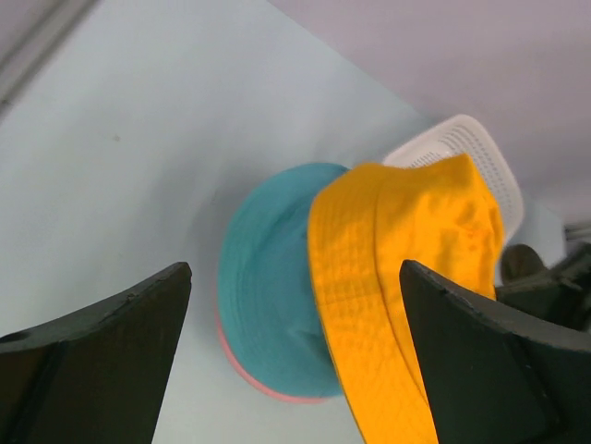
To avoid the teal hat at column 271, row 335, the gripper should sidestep right.
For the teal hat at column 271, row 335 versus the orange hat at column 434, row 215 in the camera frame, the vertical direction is down.
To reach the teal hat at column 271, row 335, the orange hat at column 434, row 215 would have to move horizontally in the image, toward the left.
